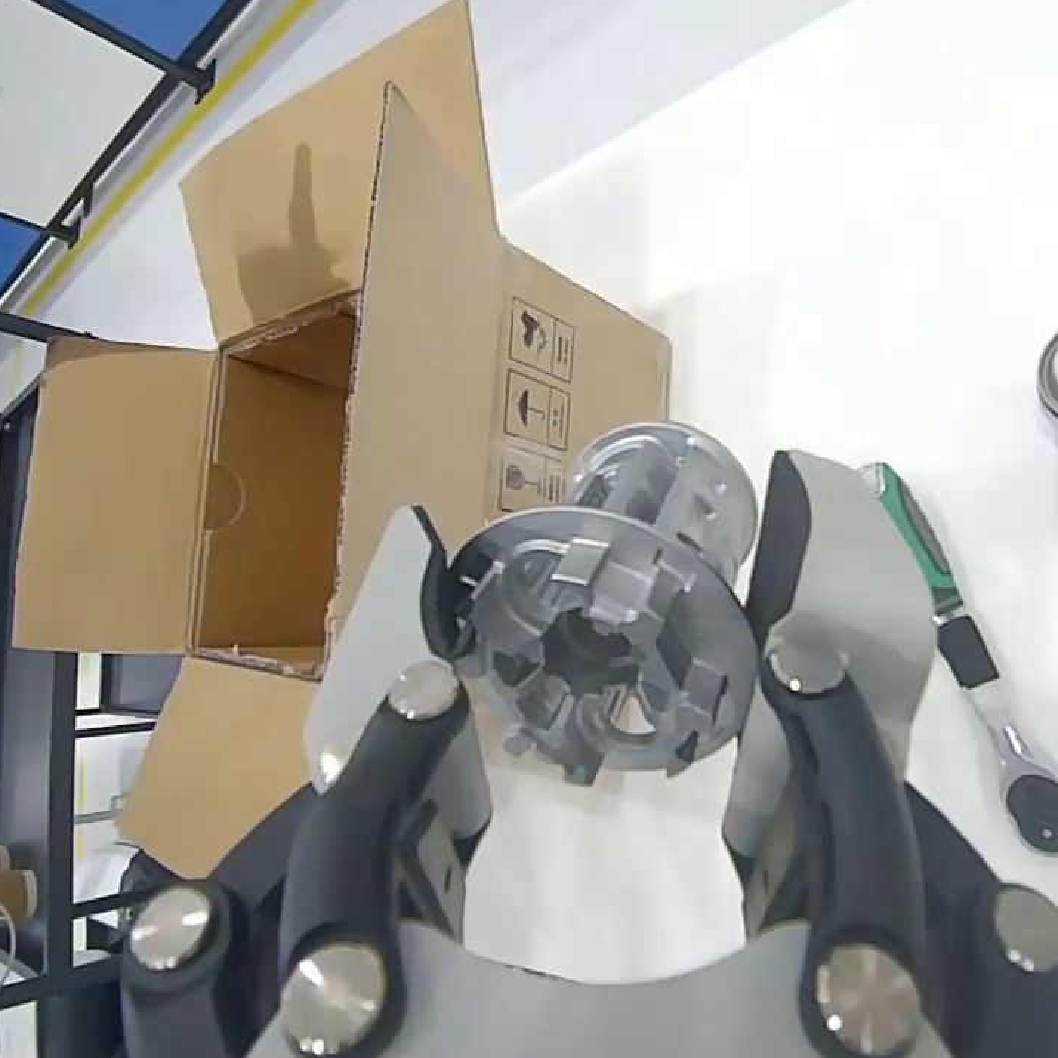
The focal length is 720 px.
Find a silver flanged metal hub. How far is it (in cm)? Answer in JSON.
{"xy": [613, 644], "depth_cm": 11.1}
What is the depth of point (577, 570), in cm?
10.5
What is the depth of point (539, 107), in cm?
161.2
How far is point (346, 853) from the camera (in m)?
0.069
